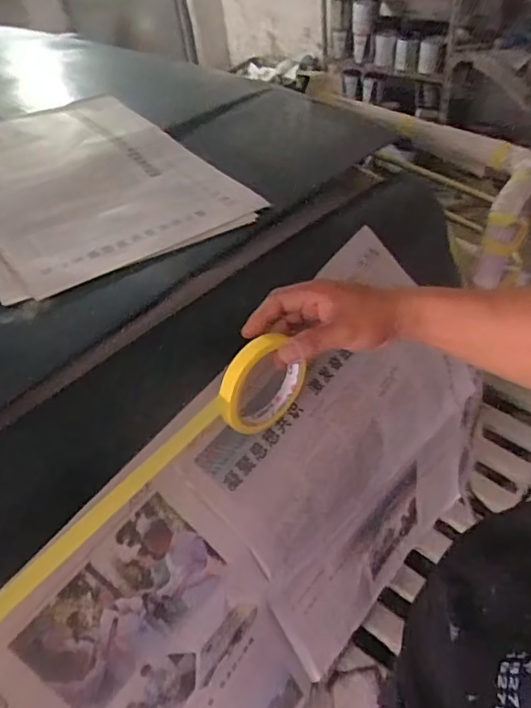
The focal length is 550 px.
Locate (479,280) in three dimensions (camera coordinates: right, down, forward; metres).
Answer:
(0.408, -0.140, 1.054)

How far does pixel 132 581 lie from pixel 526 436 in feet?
5.29

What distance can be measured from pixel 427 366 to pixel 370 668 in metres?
1.03

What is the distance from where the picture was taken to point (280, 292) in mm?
486

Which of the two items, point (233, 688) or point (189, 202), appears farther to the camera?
point (189, 202)

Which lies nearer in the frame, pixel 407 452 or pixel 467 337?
pixel 467 337

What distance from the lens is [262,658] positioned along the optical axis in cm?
59.8

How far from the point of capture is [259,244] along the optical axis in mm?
595

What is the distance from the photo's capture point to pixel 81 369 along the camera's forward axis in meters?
0.47

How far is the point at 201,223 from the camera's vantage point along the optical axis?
60.1 centimetres

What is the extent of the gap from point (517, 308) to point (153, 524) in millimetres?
361

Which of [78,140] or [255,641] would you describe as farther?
[78,140]

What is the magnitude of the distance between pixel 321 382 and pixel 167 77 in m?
0.81

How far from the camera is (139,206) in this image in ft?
2.05

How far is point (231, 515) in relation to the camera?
0.48m

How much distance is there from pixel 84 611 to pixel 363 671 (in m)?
1.13

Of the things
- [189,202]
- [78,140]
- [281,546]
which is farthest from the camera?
[78,140]

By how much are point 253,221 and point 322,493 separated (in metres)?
0.30

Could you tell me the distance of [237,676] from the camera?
0.56 m

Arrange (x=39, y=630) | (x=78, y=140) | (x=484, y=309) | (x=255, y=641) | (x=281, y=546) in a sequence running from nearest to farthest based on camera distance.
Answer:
(x=39, y=630) < (x=484, y=309) < (x=281, y=546) < (x=255, y=641) < (x=78, y=140)

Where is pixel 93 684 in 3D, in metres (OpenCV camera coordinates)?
(-0.129, 0.248, 0.399)

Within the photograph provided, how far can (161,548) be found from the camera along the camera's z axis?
0.46 meters

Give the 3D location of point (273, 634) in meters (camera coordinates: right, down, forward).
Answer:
(0.009, 0.322, 0.615)
